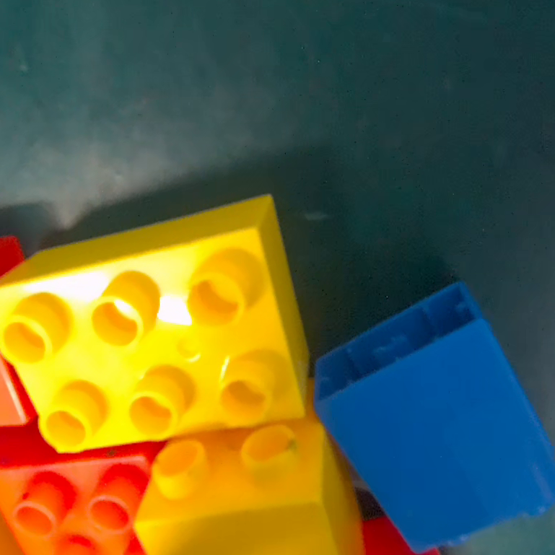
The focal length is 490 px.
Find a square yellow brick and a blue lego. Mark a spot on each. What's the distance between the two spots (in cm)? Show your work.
Square yellow brick: pixel (245, 526), depth ≈ 7.8 cm
Blue lego: pixel (424, 409), depth ≈ 8.0 cm
Gap across the image ≈ 3.4 cm
Depth gap = 8.0 − 7.8 = 0.2 cm
Straight-line distance = √(gap across the image² + depth gap²) = √(3.4² + 0.2²) = 3.4 cm
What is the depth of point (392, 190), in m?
0.086
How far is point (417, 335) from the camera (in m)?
0.082
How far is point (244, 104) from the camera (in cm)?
8.3
